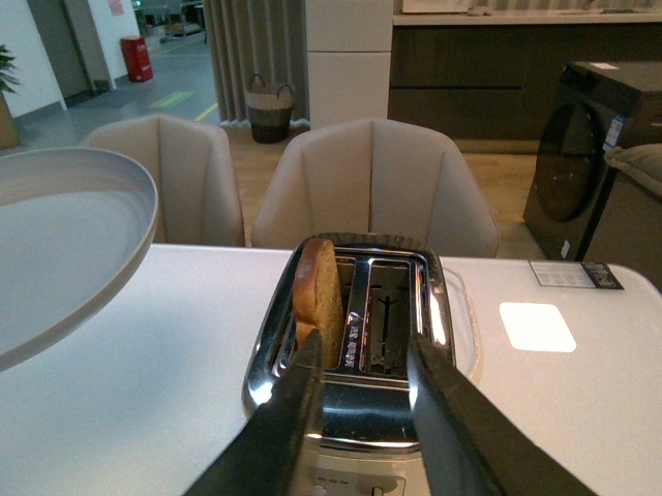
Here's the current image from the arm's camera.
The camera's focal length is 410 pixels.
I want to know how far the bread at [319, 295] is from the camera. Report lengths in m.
around 0.324 m
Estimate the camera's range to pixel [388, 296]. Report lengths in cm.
around 43.0 cm
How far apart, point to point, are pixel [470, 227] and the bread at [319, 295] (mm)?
around 586 mm
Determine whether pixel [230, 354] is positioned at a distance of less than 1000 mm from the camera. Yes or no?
yes
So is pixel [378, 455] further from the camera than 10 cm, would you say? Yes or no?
yes
